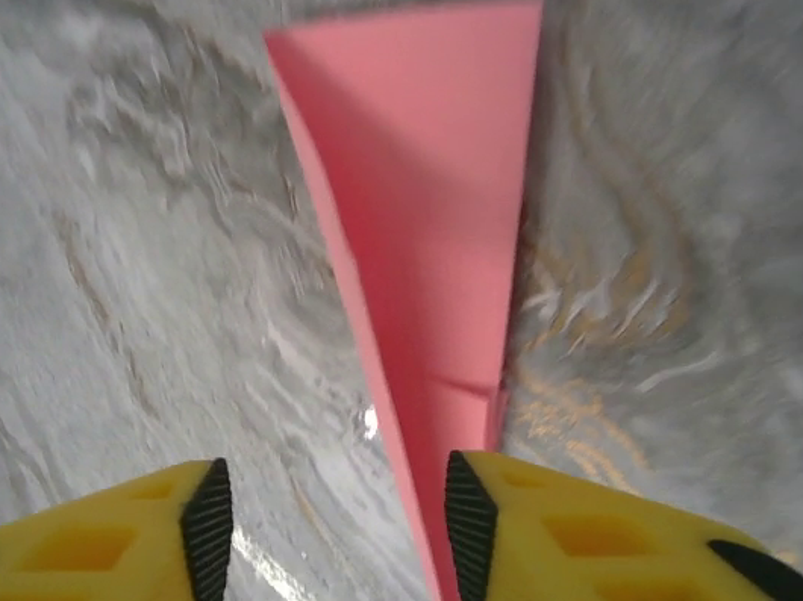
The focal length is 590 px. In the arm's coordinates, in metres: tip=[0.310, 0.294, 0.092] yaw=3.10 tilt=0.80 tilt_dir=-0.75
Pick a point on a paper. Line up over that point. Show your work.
Paper: pixel (408, 100)
Going straight down, the gripper lands at: (521, 402)
Error right in the picture ≈ -0.028 m
Error up in the picture ≈ 0.085 m
Picture right, in the arm's axes = (cos(yaw), sin(yaw)) = (cos(3.10), sin(3.10)) = (-0.999, 0.042)
Picture up, in the arm's axes = (-sin(yaw), cos(yaw)) = (-0.042, -0.999)
Move = error right × picture right + error up × picture up = -0.028 × (-0.999, 0.042) + 0.085 × (-0.042, -0.999) = (0.024, -0.086) m
New position = tip + move = (0.310, 0.294) + (0.024, -0.086) = (0.334, 0.208) m
Distance to move = √(0.024² + (-0.086)²) = 0.089 m
Lined up before moving (within 0.02 m)? 0.089 ≥ 0.02, so no
